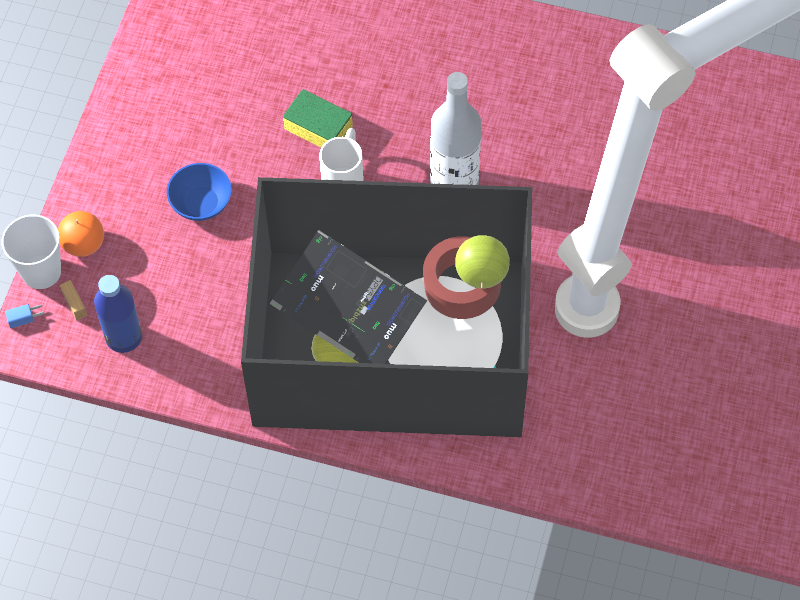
### Can you tell how far the block at pixel (73, 300) is from the camera?
a: 10 feet
b: 19 feet
a

### Check: the point at (399, 333) nearer than 6 feet to camera?
a: Yes
b: No
b

### Work out how far the point at (295, 420) is from the camera's viewpoint.
a: 2 feet
b: 3 feet
c: 5 feet
d: 10 feet
d

